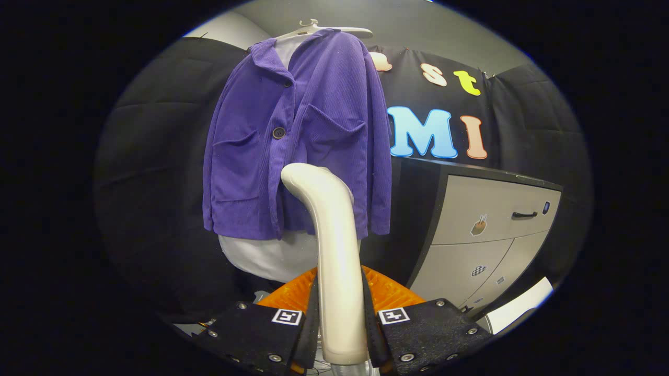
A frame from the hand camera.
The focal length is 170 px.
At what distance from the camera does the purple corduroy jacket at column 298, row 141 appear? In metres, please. ~0.253 metres
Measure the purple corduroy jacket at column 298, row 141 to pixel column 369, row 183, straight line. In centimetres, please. ~14.7 centimetres
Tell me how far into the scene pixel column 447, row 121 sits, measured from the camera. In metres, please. ~0.700 metres
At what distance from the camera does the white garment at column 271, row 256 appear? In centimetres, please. ~28.7 centimetres
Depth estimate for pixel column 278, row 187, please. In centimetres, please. ~24.3 centimetres
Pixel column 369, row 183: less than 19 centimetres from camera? no
